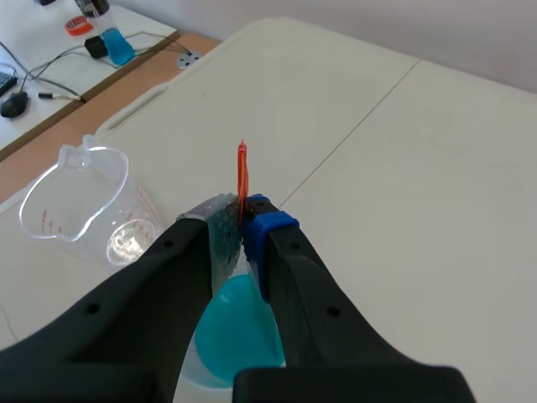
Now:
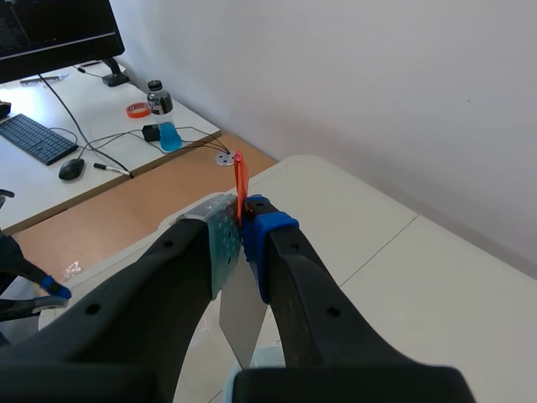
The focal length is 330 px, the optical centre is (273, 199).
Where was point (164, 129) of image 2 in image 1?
[110, 39]
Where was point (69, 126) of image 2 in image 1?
[3, 58]
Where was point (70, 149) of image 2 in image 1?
[9, 82]
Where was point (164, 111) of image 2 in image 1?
[99, 11]
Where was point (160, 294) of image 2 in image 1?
on the gripper
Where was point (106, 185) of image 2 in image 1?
[56, 115]
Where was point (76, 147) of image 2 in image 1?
[15, 79]
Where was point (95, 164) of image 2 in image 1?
[39, 95]
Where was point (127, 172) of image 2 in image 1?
[78, 96]
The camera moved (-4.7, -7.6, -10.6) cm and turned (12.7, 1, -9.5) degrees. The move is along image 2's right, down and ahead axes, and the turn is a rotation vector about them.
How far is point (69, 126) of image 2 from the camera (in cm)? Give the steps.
Match in image 1: (3, 58)
Lens distortion: small
With the camera's turn undone = (3, 58) rotated by (-12.7, -1, 9.5) degrees = (35, 98)
Parallax in x = 35 - 69 = -34 px
Pixels from centre = 35 - 273 = -238 px
Depth = (focal length * move right - pixels from centre * move ahead) / parallax = (330 * (-4.7) - (-238) * (-10.6)) / (-34) = (-1551 - 2522.8) / (-34) = -4073.8 / (-34) = 119.8 cm
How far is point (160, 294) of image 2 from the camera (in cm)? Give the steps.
Match in image 1: it moves with the camera, so can't triangulate
Depth ≈ 7.8 cm
